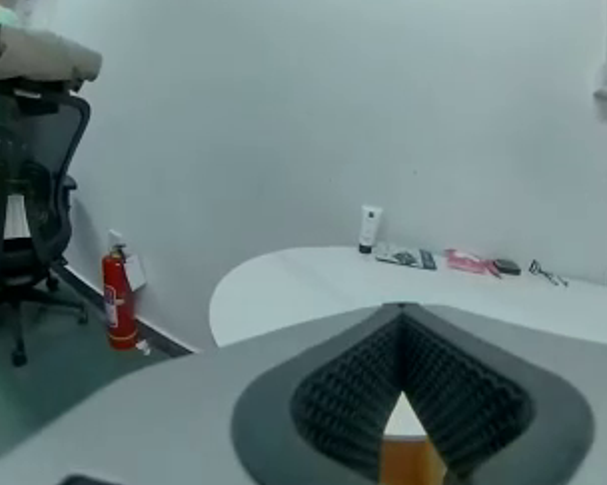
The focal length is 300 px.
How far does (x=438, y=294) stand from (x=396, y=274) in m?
0.105

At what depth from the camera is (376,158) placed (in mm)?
790

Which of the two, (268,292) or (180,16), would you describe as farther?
(180,16)

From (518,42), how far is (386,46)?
0.379 m

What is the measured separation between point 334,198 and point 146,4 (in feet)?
3.878

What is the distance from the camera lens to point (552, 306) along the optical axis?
524 millimetres

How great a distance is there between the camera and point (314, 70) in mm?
802

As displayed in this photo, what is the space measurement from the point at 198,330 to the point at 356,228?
0.773m

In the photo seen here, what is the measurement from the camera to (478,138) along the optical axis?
661 millimetres

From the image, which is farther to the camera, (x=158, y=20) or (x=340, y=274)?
(x=158, y=20)

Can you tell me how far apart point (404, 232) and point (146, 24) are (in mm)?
1314

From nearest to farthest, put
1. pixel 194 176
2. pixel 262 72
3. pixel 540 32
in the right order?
pixel 540 32
pixel 262 72
pixel 194 176

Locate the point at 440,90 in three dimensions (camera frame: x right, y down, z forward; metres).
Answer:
(0.351, -0.397, 0.669)

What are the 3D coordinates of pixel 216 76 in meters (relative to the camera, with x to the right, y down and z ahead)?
(-0.324, -0.541, 0.950)

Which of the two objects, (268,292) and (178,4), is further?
(178,4)

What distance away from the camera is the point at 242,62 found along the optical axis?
35.30 inches

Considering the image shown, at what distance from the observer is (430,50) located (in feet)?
2.131

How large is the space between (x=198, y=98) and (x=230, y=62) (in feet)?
0.570

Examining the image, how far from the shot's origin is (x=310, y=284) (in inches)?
22.38

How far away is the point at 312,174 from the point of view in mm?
880

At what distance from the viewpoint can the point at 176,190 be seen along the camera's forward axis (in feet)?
3.671

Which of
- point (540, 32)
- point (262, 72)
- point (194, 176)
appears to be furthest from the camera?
point (194, 176)

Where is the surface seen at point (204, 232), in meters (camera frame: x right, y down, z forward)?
(-0.346, -0.028, 1.100)
